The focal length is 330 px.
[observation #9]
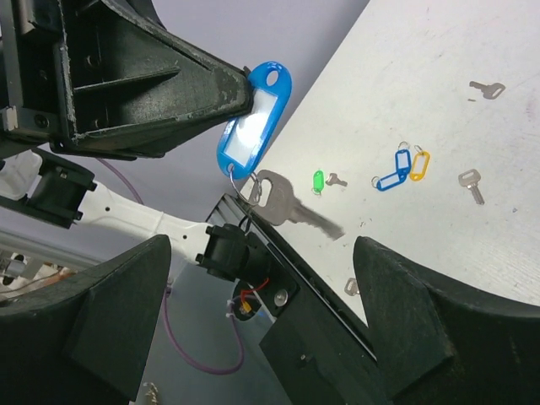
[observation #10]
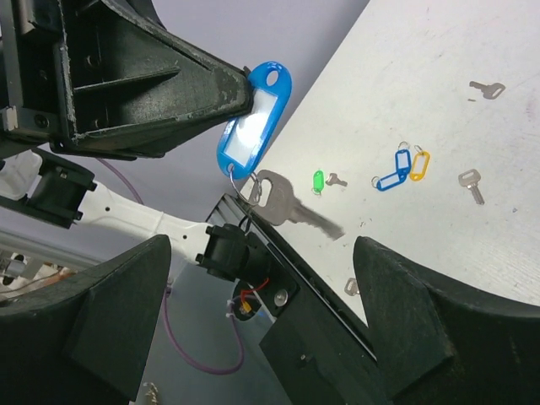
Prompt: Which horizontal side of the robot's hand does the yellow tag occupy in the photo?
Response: right

